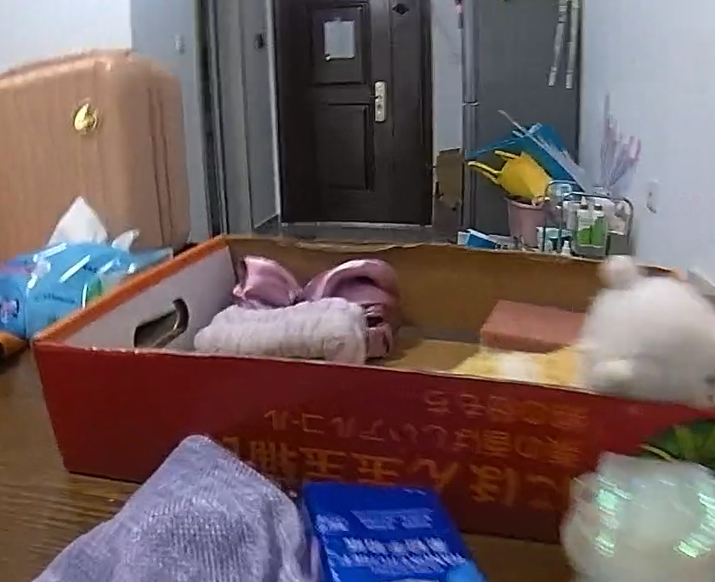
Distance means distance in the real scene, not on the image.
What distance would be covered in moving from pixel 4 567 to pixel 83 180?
16.29 inches

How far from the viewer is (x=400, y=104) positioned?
4.64 m

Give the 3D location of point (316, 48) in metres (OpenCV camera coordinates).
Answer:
(-0.278, -1.882, 4.601)

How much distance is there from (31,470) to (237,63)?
161.58 inches

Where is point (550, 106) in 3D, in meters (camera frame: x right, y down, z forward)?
(0.915, -0.922, 2.874)

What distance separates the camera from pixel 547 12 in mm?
2739

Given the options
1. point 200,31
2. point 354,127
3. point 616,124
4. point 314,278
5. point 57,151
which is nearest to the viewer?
point 314,278

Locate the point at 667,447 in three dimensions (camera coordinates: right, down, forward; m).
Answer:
(0.113, 0.050, 0.204)

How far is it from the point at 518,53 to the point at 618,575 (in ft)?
9.89

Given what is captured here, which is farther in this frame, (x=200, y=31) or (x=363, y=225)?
(x=363, y=225)

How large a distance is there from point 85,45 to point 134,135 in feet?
8.18

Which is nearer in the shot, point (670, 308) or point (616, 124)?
point (670, 308)

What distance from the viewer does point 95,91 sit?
20.70 inches

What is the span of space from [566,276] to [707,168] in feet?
3.98

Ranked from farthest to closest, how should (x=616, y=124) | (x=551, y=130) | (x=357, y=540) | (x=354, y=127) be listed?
(x=354, y=127) > (x=551, y=130) > (x=616, y=124) > (x=357, y=540)

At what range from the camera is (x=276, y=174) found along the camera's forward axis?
489.6cm

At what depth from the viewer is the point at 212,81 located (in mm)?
3704

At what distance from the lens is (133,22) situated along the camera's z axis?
259.4 cm

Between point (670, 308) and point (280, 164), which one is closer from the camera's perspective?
point (670, 308)

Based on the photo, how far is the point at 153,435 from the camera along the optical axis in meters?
0.26

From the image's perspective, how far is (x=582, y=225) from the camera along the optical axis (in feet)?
6.38

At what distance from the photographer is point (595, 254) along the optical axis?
198.2 centimetres

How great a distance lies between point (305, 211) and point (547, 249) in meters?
2.91
